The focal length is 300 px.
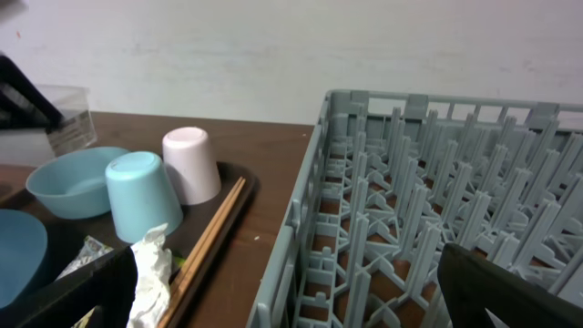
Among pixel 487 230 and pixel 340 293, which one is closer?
pixel 340 293

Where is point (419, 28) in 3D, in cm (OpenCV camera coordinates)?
(22.5, -23.1, 50.6)

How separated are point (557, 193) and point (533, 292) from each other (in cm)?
45.8

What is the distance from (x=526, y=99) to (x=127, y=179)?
65.2 centimetres

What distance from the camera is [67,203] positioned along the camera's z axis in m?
0.337

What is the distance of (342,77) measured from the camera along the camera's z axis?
0.566 m

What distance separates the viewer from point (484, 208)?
26.8 cm

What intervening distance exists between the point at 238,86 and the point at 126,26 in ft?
0.811

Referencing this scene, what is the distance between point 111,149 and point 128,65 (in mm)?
277

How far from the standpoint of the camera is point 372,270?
0.941 feet

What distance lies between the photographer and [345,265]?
294mm

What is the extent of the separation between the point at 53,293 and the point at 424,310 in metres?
0.270

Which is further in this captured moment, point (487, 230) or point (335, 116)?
point (335, 116)

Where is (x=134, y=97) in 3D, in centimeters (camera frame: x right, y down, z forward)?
(-34.5, -14.7, 65.6)

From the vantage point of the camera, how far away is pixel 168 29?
0.572 meters

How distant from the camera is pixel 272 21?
53.7cm

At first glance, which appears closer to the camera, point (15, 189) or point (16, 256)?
point (16, 256)

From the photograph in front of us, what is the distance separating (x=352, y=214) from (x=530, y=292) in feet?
0.884

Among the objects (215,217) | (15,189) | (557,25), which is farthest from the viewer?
(557,25)

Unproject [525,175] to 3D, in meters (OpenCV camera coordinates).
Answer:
(0.238, 0.013, 0.295)

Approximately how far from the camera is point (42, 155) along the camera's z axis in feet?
1.508

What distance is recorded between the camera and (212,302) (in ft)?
0.879

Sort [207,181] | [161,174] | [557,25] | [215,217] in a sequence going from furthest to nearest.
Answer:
[557,25], [207,181], [215,217], [161,174]
